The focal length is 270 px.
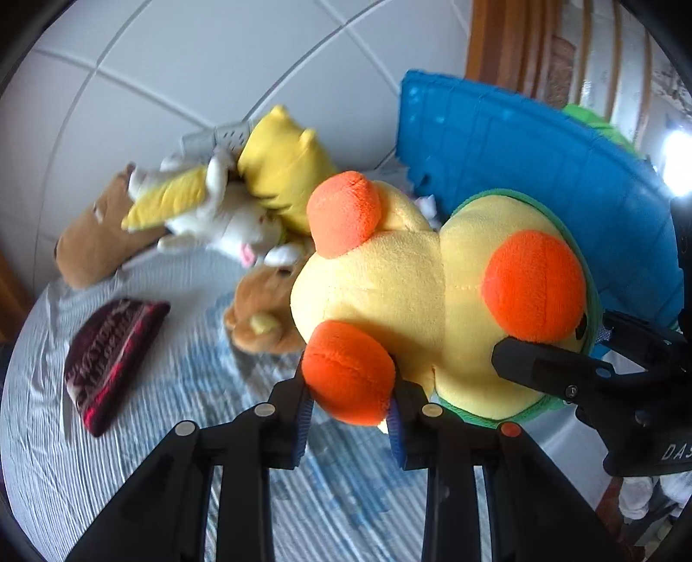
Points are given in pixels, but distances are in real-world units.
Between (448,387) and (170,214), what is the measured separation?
0.996ft

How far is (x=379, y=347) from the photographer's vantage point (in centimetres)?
10.4

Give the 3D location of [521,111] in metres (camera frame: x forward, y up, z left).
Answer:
(0.223, 0.231, -0.225)

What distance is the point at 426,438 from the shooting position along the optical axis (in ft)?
0.223

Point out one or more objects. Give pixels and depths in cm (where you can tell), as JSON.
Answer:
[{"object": "blue basket", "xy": [541, 173], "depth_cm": 23.7}, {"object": "striped cloth", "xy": [166, 389], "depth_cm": 25.7}, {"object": "white plush", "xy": [234, 225], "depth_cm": 32.8}, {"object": "brown plush", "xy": [93, 242]}, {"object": "duck plush", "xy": [415, 294], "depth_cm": 11.0}, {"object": "dark knitted hat", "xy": [110, 368]}]

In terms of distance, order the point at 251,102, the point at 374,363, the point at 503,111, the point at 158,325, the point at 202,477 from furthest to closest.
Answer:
the point at 251,102 → the point at 158,325 → the point at 503,111 → the point at 374,363 → the point at 202,477

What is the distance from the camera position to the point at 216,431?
0.230ft

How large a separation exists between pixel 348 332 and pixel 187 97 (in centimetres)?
62.2

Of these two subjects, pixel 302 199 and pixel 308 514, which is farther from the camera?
pixel 302 199

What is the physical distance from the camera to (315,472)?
0.708 ft

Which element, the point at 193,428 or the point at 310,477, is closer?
the point at 193,428

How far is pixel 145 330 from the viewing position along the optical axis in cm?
28.7

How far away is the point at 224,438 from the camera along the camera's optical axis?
2.67 inches

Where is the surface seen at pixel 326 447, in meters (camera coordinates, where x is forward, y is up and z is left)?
(0.236, -0.157, 0.019)

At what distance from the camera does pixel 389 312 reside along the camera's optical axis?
0.368 feet

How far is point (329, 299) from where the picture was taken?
125 mm

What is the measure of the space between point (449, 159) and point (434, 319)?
372 mm

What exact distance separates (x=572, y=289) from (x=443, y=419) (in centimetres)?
7.1
